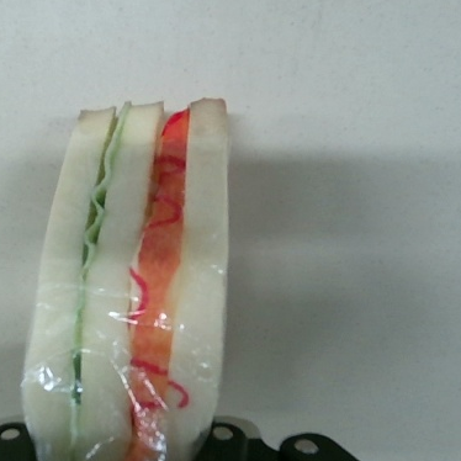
* **the tray at <385, 185> side relative to gripper (left/right):** Right.
* **the sandwich at <127, 322> observed depth:** 0.11 metres.
* **measured depth of the tray at <385, 185>:** 0.17 metres.
